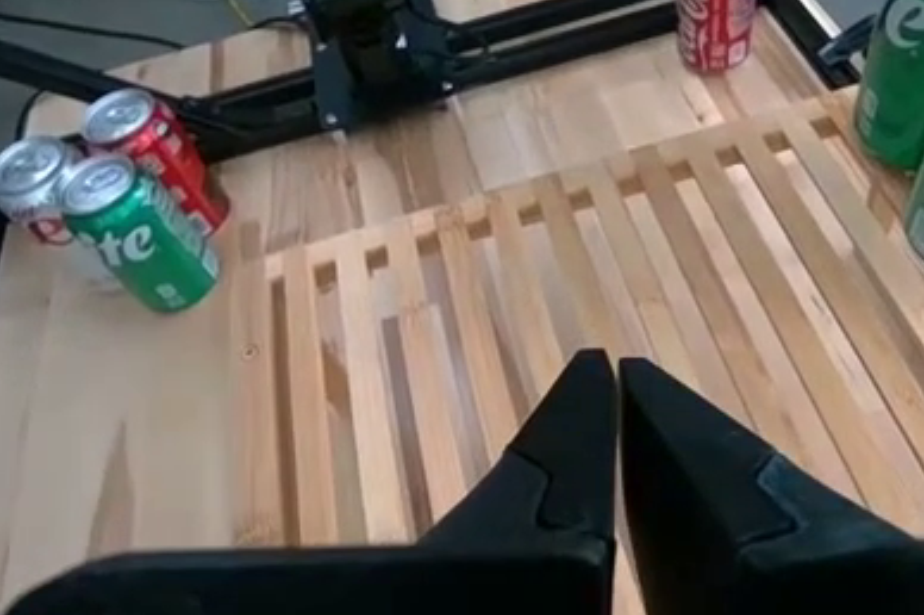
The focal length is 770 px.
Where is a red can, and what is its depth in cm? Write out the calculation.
Pixel: (132, 127)
Endpoints: (97, 100), (228, 200)
Apparent size = √((228 - 97)² + (200 - 100)²) = 165 px
Physical size ≈ 12.3 cm
Depth = focal length × physical size / apparent size = 770 × 12.3 / 165 = 57.4 cm
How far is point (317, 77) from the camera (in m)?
0.713
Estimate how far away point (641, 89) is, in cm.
68.9
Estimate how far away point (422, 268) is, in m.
0.385
